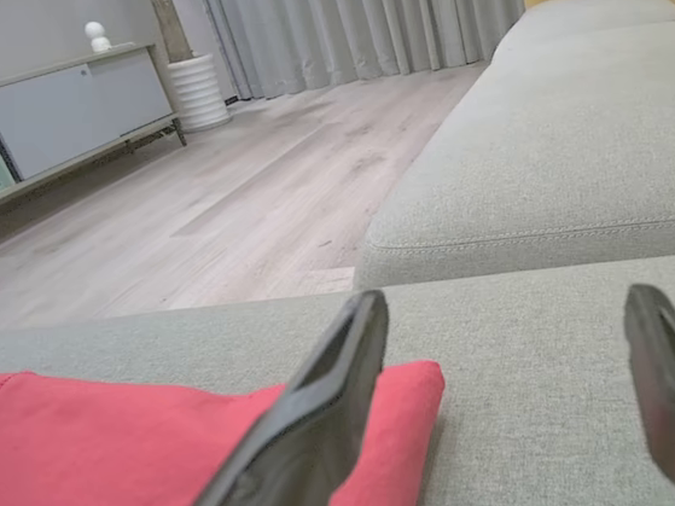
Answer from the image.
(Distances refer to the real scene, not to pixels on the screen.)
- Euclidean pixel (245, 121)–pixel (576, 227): 3.12 meters
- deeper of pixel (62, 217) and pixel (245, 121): pixel (245, 121)
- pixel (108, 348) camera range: 0.47 meters
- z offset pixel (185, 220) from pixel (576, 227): 1.55 meters
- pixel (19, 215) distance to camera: 2.71 meters
